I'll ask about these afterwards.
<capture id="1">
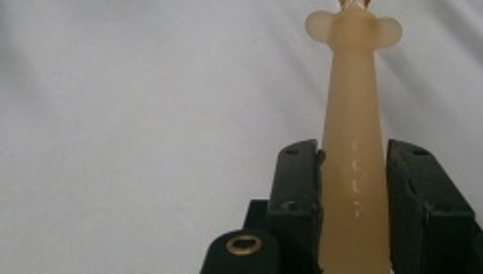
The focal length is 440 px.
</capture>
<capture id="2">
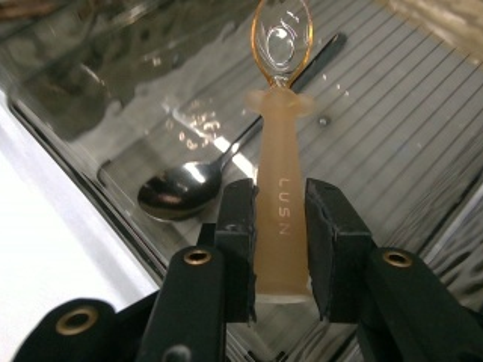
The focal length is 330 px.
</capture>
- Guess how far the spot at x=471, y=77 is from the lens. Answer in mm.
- approx. 220 mm
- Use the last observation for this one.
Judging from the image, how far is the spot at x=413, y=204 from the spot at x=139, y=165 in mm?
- approx. 163 mm
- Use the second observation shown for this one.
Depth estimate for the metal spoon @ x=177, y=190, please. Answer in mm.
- approx. 179 mm
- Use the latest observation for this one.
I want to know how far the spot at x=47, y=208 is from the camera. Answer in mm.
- approx. 194 mm
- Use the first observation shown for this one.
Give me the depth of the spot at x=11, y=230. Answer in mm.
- approx. 158 mm
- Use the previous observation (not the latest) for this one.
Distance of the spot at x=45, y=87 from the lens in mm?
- approx. 180 mm
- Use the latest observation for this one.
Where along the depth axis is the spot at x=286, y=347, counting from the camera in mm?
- approx. 159 mm
